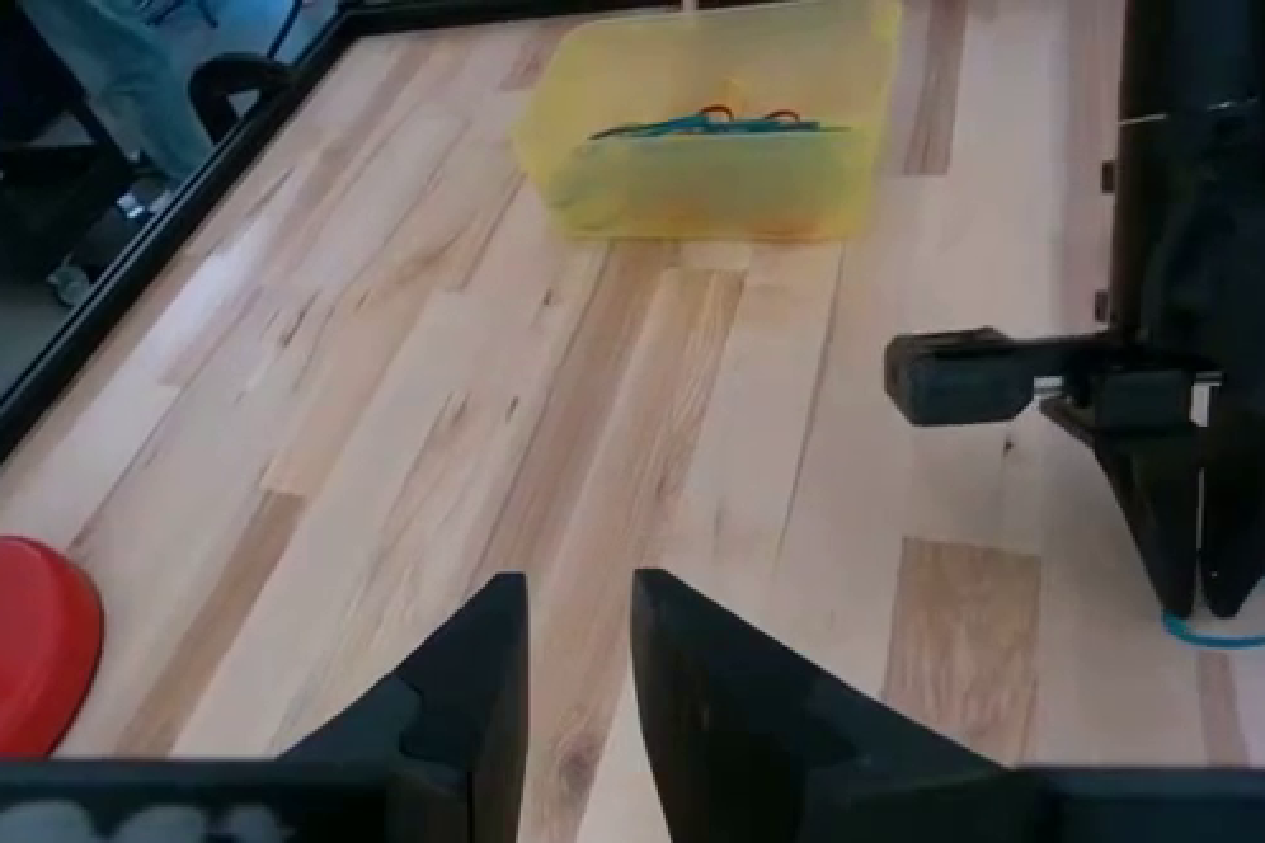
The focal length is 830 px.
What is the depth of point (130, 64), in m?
2.176
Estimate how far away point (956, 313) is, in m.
0.376
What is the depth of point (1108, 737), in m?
0.258
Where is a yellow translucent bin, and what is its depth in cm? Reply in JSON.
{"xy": [786, 54], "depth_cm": 46.7}
